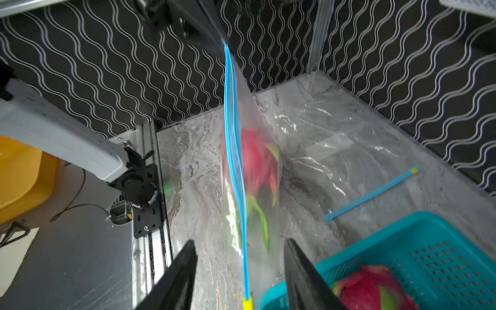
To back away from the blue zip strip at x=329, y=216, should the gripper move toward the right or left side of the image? Left.
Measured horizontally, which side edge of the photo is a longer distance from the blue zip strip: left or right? Left.
